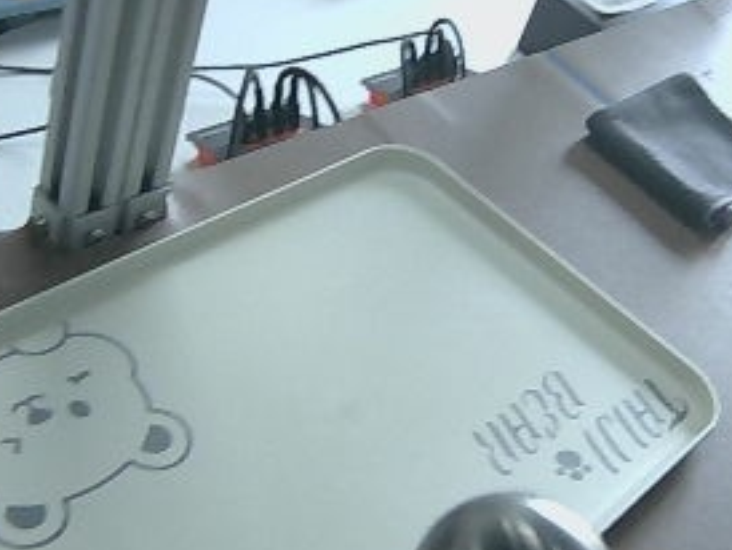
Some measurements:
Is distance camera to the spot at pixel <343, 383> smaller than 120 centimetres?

Yes

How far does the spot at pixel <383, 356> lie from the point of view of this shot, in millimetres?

It's 588 millimetres away.

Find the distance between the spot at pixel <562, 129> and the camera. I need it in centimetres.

The depth is 74.4 centimetres.

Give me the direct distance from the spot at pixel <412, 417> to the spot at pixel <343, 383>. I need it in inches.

Approximately 1.4 inches.

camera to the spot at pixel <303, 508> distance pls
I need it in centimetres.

Maybe 52.1 centimetres.

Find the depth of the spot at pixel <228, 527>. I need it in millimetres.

Its depth is about 507 millimetres.

